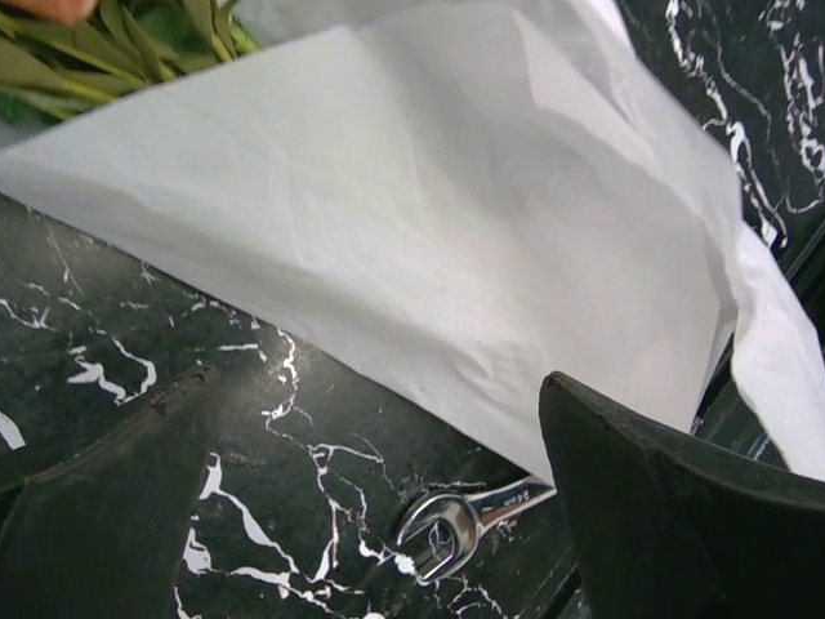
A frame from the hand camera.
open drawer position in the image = not in frame
